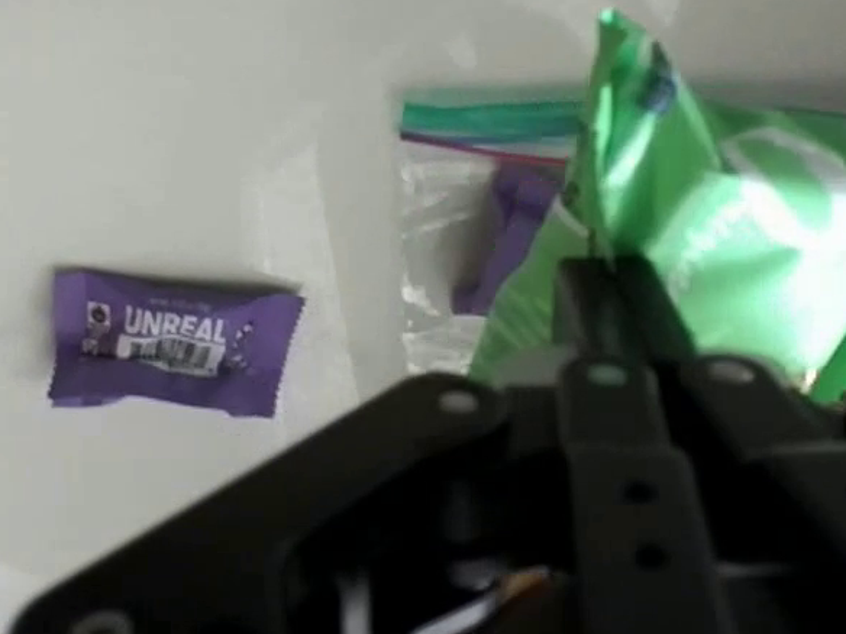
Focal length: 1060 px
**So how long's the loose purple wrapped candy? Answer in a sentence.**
The estimated length of the loose purple wrapped candy is 0.072 m.

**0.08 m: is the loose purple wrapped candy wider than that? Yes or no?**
no

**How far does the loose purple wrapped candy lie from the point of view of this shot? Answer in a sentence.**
From where the picture was taken, the loose purple wrapped candy is about 0.321 m away.

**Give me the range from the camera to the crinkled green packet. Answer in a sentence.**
From the lens, the crinkled green packet is about 0.162 m away.

